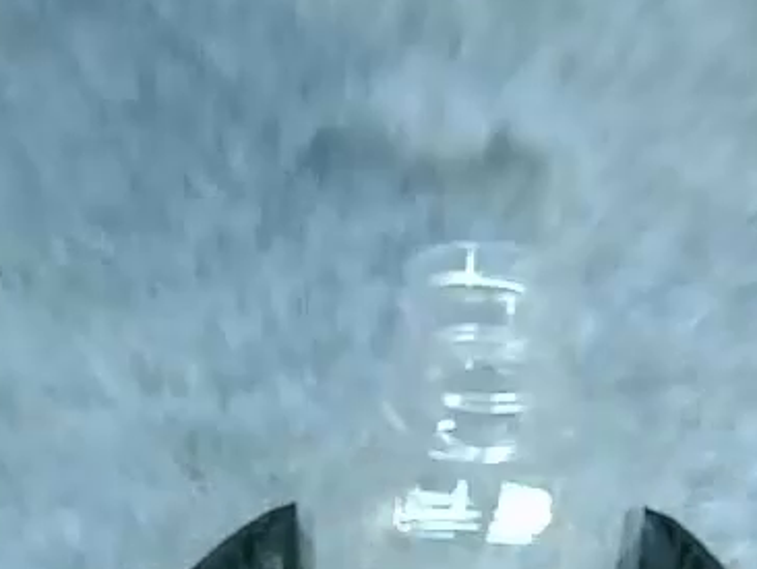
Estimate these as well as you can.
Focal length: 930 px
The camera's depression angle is 72°.
